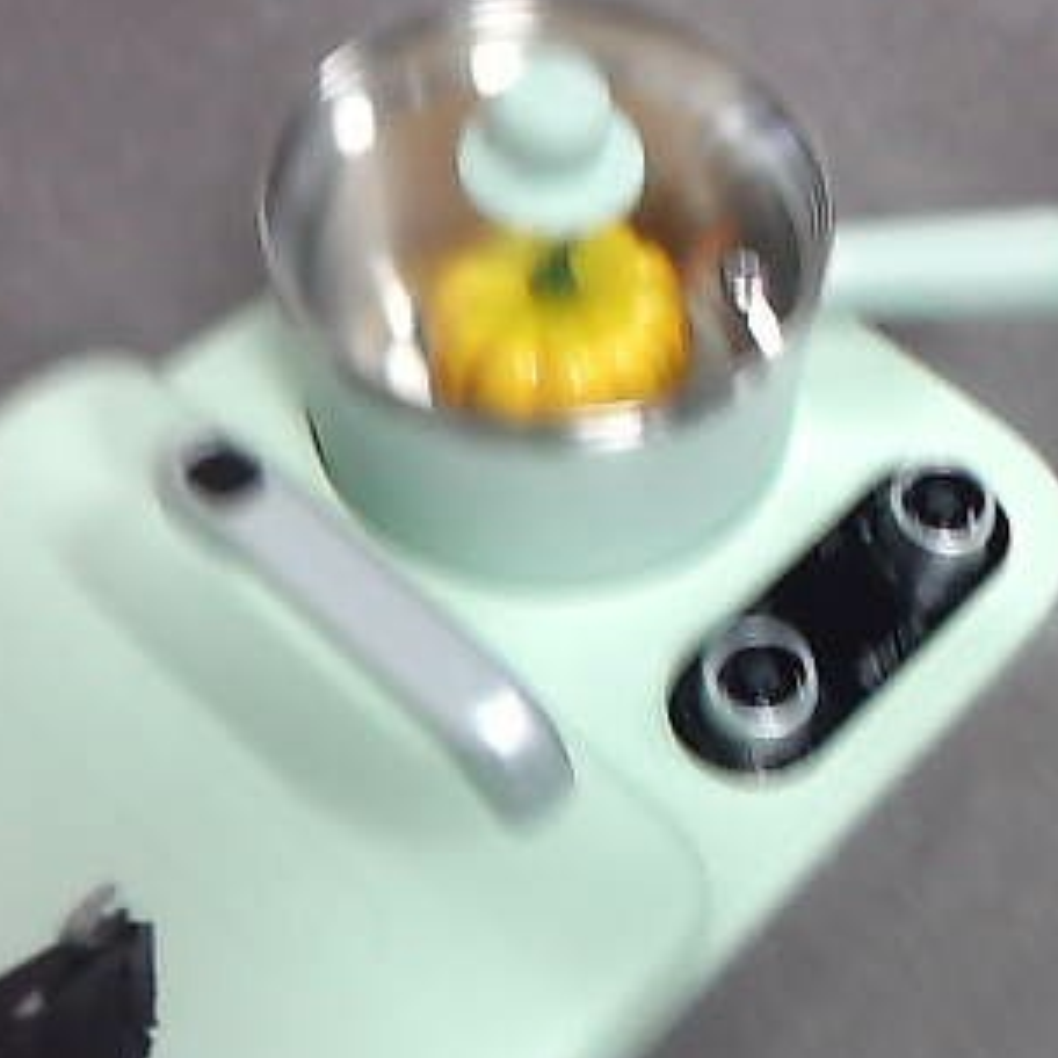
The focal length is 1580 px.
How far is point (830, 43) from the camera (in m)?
0.682
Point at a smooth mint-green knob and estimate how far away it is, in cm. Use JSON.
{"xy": [548, 147], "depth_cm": 40.3}
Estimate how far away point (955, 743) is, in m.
0.524
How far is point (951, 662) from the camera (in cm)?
47.5
